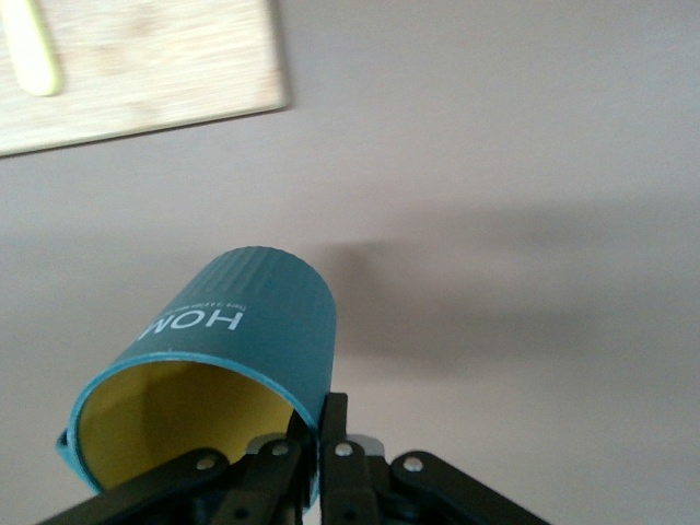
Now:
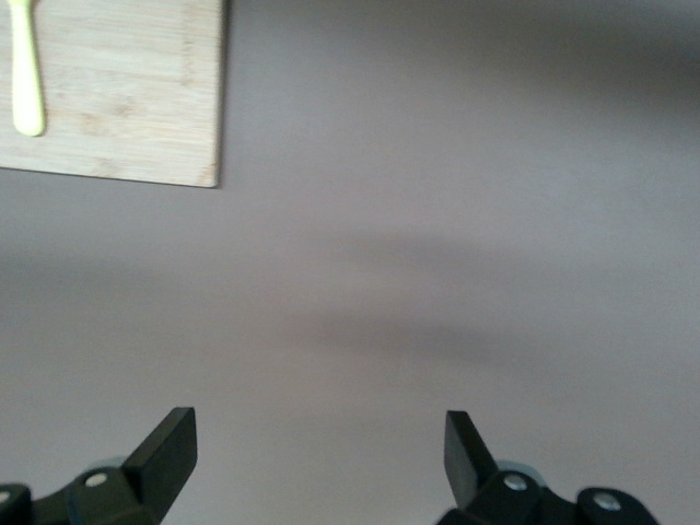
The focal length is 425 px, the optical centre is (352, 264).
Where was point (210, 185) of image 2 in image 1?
[278, 104]
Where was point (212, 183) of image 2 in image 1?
[280, 99]
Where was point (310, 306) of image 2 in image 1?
[450, 253]
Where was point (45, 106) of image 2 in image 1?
[54, 51]
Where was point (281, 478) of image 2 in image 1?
hidden
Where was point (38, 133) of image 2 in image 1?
[54, 91]
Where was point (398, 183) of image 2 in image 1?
[558, 26]
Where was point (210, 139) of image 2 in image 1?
[263, 33]
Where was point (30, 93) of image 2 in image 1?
[31, 36]
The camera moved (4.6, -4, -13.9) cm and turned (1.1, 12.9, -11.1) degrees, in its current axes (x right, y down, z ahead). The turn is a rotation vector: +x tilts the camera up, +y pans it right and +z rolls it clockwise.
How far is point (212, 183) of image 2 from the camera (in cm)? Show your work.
Match in image 1: (280, 99)
Lens distortion: small
Without the rotation = (280, 99) rotated by (-1.1, -12.9, 11.1) degrees = (213, 78)
Parallax in y = 78 − 183 = -105 px
Pixels from centre = 78 − 264 = -186 px
Depth = (focal length × move down − pixels from centre × move ahead) / parallax = (425 × (-4) − (-186) × (-13.9)) / (-105) = (-1700 − 2585.4) / (-105) = -4285.4 / (-105) = 40.8 cm
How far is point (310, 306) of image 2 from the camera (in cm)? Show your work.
Match in image 1: (450, 253)
Lens distortion: small
Without the rotation = (450, 253) rotated by (-1.1, -12.9, 11.1) degrees = (353, 271)
Parallax in x = 353 − 310 = 43 px
Pixels from centre = 353 − 352 = 1 px
Depth = (focal length × move right − pixels from centre × move ahead) / parallax = (425 × 4.6 − 1 × (-13.9)) / 43 = (1955 − (-13.9)) / 43 = 1968.9 / 43 = 45.8 cm
